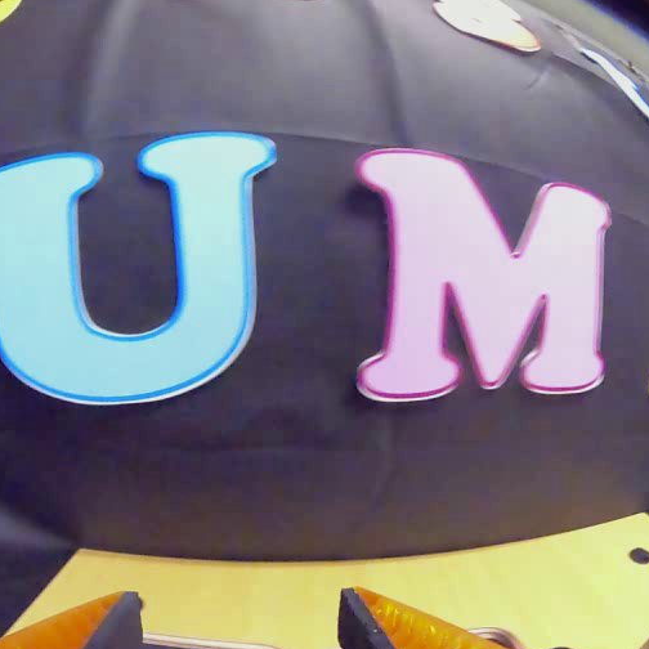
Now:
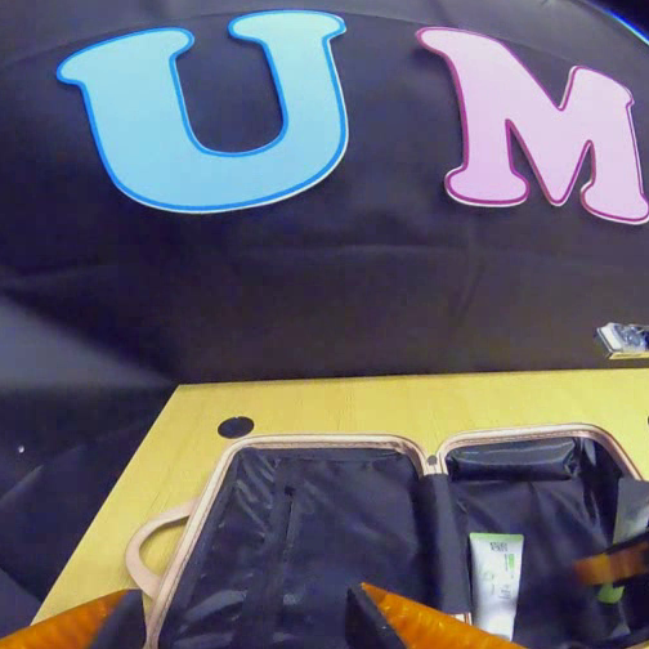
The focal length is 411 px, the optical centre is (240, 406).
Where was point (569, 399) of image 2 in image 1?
[488, 579]
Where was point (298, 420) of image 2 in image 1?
[192, 603]
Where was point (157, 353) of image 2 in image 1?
[51, 519]
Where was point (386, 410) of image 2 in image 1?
[281, 602]
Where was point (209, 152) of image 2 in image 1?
[97, 331]
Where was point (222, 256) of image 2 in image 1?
[110, 442]
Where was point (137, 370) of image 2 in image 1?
[34, 530]
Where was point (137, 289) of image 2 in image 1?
[28, 458]
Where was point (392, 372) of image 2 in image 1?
[293, 560]
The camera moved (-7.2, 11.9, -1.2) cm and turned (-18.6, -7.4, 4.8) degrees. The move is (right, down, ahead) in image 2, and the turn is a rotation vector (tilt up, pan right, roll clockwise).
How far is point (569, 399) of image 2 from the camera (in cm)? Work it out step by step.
In image 1: (488, 579)
Lens distortion: too large to triangulate
Depth: about 51.7 cm
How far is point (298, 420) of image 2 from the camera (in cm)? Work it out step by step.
In image 1: (192, 603)
Lens distortion: too large to triangulate
Depth: about 61.2 cm
